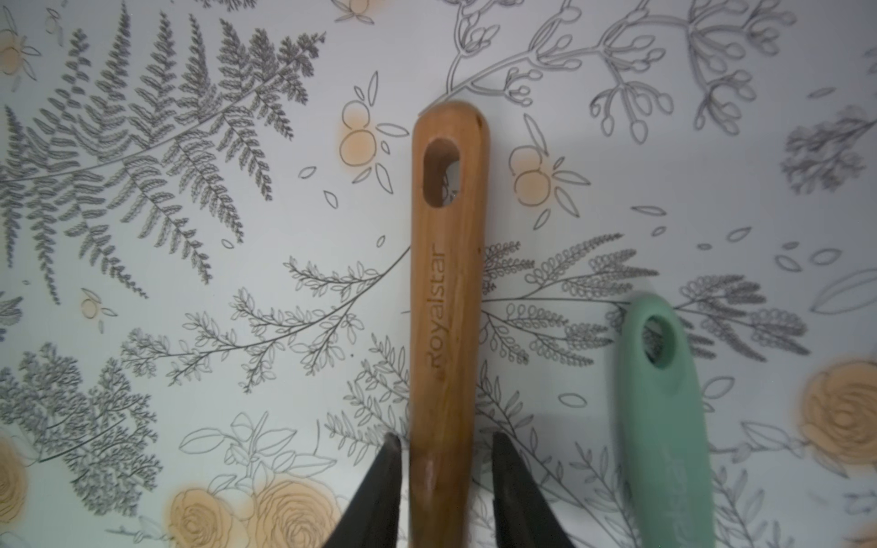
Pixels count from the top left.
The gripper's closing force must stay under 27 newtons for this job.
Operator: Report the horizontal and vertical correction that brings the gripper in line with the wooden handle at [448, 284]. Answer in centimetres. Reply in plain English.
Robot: Needs 0.1 cm to the right and 5.0 cm up to point at the wooden handle at [448, 284].
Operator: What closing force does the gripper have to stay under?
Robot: It has to stay under 27 newtons.
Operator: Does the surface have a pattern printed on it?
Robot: Yes, it does.
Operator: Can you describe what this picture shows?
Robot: A brown wooden handle and a green handle lie on a pale surface printed with leaves and flowers, with dark gripper fingertips at the bottom edge.
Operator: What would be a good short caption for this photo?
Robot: Two utensil handles on a botanical print
